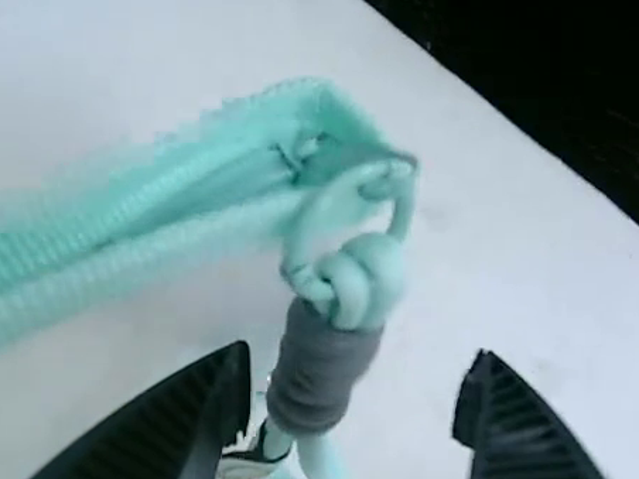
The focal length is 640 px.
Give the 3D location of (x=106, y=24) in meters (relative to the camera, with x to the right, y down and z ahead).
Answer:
(-0.118, -0.119, 0.350)

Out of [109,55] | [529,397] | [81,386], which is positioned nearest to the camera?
[529,397]

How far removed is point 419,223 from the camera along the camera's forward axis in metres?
0.35

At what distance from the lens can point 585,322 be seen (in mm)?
357

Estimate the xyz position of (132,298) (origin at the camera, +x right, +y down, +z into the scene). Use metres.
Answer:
(-0.086, 0.027, 0.289)

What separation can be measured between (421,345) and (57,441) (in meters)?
0.18

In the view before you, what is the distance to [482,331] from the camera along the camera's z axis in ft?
1.11

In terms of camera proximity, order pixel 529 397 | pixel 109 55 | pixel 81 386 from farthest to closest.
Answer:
pixel 109 55, pixel 81 386, pixel 529 397

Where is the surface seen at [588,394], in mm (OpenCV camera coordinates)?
(140, 81, 340)

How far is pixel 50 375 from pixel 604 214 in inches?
12.59

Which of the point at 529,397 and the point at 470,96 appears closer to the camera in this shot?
the point at 529,397

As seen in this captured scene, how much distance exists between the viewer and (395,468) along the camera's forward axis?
0.29 metres

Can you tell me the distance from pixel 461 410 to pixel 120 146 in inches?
9.62

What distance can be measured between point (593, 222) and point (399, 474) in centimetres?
19.5

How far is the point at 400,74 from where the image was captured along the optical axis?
15.51 inches

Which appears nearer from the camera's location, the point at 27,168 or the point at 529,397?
the point at 529,397

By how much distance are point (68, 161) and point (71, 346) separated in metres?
0.09

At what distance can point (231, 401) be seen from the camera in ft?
0.39

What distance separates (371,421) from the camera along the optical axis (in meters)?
0.30

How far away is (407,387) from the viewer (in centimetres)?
31.4

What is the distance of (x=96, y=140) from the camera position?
1.039 feet

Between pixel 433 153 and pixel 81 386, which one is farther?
pixel 433 153
